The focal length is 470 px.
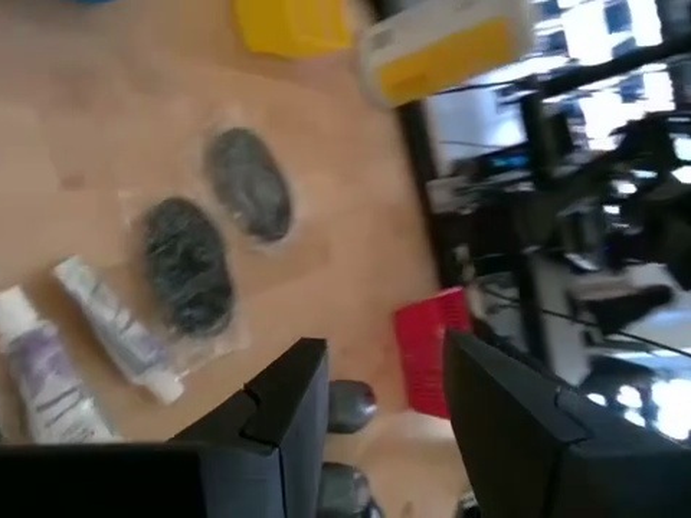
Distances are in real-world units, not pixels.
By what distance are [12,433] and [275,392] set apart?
210mm

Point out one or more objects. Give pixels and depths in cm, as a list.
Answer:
- discs [184,265]: 31.3 cm

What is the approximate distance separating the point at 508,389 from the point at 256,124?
37.8cm

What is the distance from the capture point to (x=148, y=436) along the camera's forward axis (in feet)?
0.89

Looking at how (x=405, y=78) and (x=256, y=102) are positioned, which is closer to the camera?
(x=256, y=102)

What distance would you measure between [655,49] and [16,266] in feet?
4.34

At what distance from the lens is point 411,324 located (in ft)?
1.83

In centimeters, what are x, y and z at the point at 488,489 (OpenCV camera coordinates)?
(2.5, 4.0, 8.0)

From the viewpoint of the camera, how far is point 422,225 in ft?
2.31

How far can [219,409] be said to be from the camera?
6.8 centimetres

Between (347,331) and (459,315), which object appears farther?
(459,315)

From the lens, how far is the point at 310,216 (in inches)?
17.91

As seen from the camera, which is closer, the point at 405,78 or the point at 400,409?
the point at 400,409

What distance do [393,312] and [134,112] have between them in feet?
1.21

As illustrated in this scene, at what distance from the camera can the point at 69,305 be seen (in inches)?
9.70

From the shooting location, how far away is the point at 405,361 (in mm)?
563

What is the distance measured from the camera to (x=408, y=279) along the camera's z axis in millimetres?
627

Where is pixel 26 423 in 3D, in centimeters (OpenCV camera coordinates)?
(-15.3, 7.9, 21.8)
